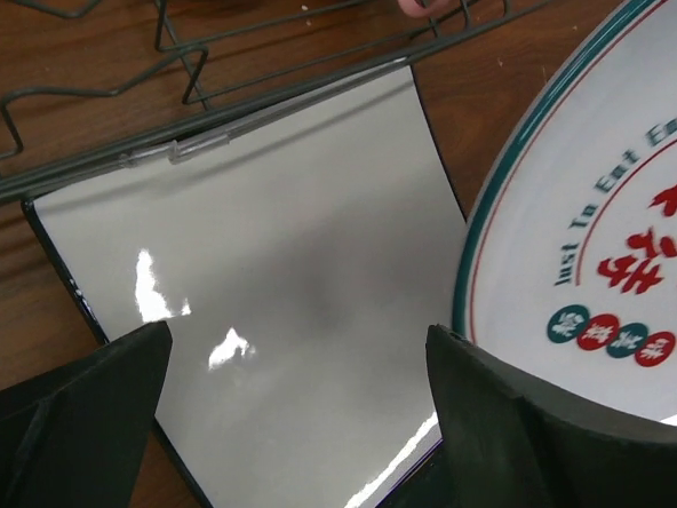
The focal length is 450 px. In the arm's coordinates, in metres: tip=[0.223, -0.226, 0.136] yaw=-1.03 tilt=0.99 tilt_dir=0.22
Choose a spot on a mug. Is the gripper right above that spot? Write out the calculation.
Mug: pixel (408, 4)
Where the gripper would land: (239, 321)
Error right in the picture ≈ 0.120 m
Error up in the picture ≈ 0.208 m
Picture right, in the arm's axes = (cos(yaw), sin(yaw)) = (cos(-1.03), sin(-1.03)) = (0.515, -0.857)
Picture up, in the arm's axes = (-sin(yaw), cos(yaw)) = (0.857, 0.515)
Move = error right × picture right + error up × picture up = 0.120 × (0.515, -0.857) + 0.208 × (0.857, 0.515) = (0.240, 0.004) m
Target = tip + move = (0.223, -0.226) + (0.240, 0.004) = (0.463, -0.222) m
Distance to move = √(0.240² + 0.004²) = 0.240 m
Lined up (within 0.02 m)? 0.240 ≥ 0.02, so no
